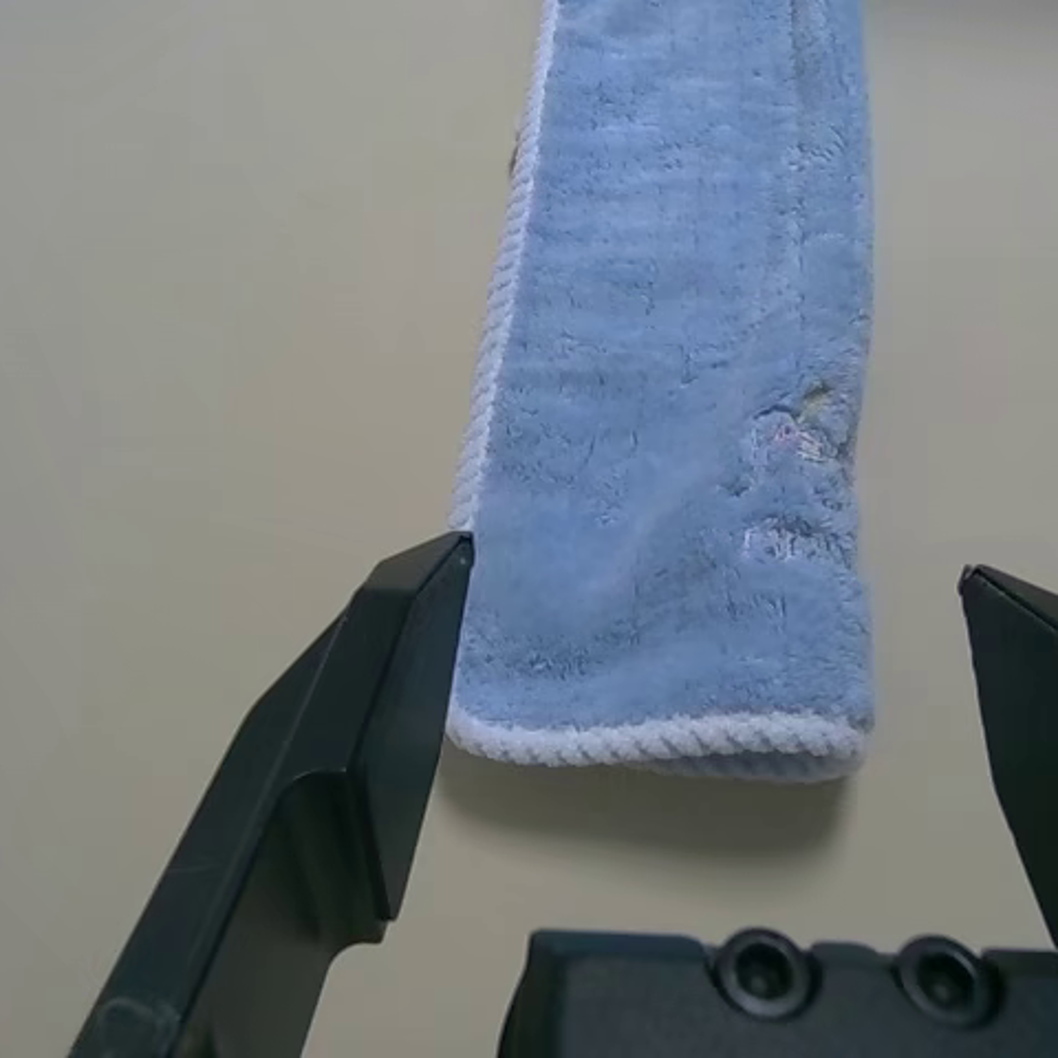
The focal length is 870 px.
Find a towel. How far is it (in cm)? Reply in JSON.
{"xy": [668, 618], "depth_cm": 19.0}
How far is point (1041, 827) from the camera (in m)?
0.099
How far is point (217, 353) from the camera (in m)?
0.263
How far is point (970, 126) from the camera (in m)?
0.270
